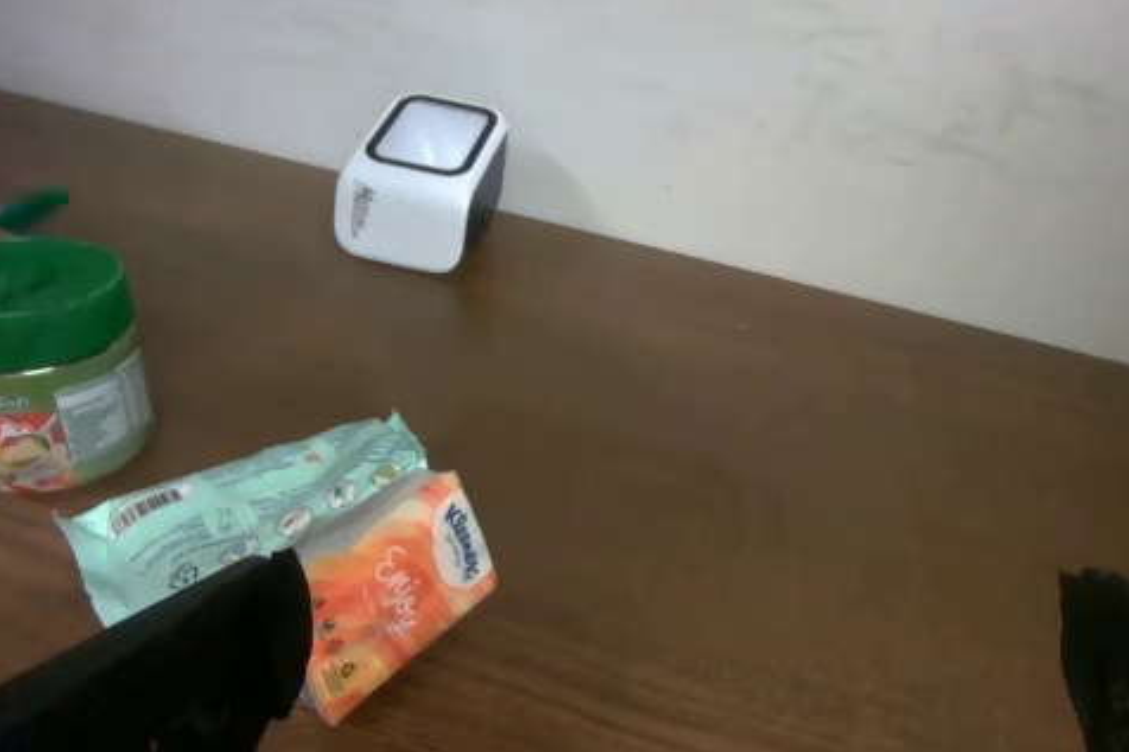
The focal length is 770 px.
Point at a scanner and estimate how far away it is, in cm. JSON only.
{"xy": [423, 181], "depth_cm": 50.9}
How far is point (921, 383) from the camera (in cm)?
52.4
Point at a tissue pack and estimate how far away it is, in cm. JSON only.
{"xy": [392, 577], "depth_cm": 25.2}
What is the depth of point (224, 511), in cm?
27.6
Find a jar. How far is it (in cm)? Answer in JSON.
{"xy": [29, 364], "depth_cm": 27.7}
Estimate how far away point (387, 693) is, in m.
0.261
